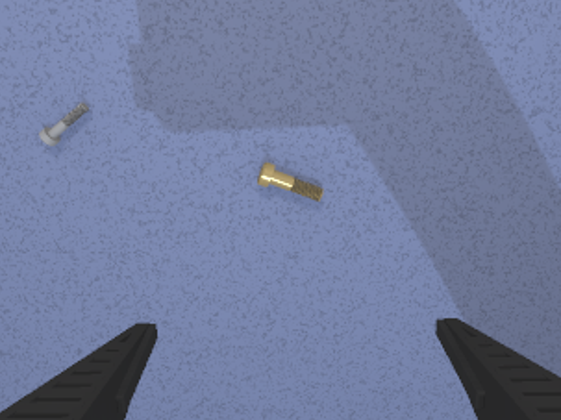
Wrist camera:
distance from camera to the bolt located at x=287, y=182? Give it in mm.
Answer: 222
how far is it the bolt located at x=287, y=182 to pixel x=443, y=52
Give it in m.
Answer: 0.101
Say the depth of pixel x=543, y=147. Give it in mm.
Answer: 229
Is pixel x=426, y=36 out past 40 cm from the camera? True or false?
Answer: false
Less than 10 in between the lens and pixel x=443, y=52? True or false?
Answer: true
